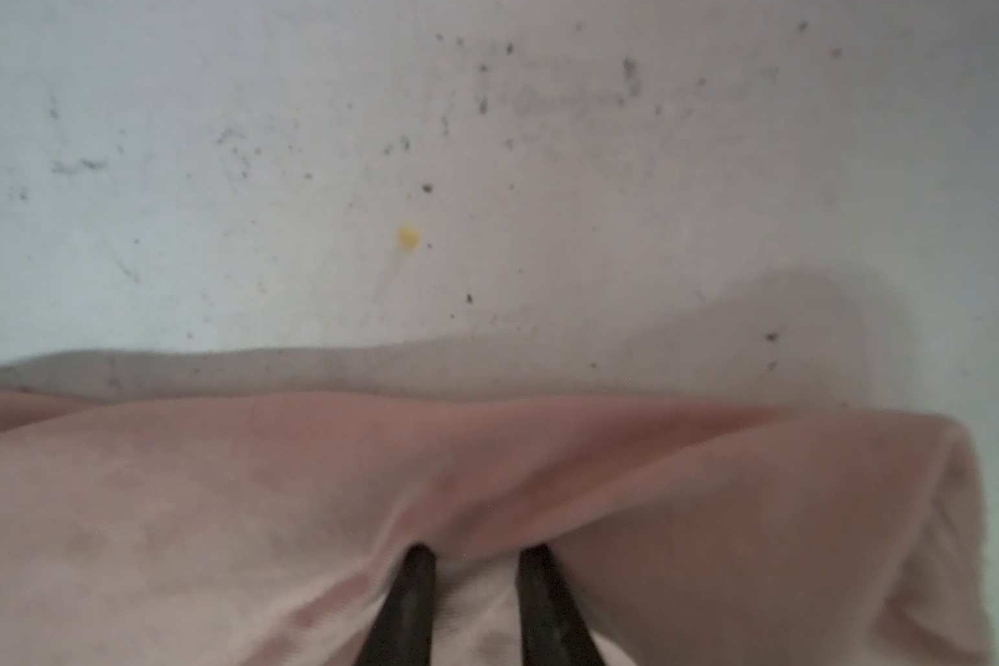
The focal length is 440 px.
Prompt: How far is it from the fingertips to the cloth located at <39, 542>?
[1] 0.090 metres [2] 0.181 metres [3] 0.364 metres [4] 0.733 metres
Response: 1

